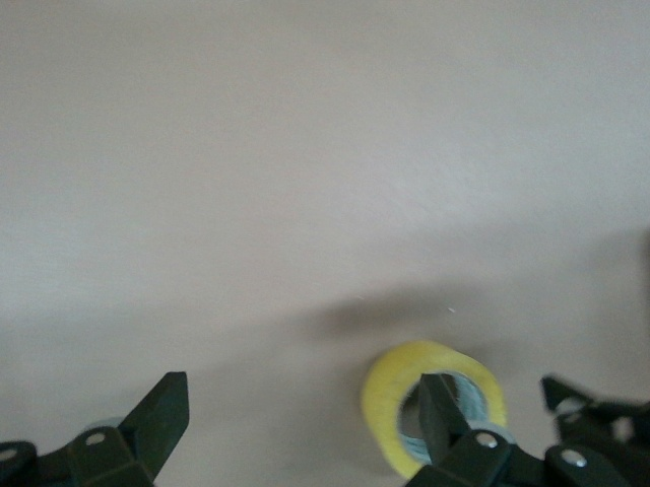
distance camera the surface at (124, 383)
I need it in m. 0.320m
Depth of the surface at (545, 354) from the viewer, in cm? 38.5cm
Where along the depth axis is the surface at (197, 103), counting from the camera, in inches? 13.2in
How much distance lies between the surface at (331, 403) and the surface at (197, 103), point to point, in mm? 286mm
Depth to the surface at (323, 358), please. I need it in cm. 34.8cm
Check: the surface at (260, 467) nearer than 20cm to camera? no
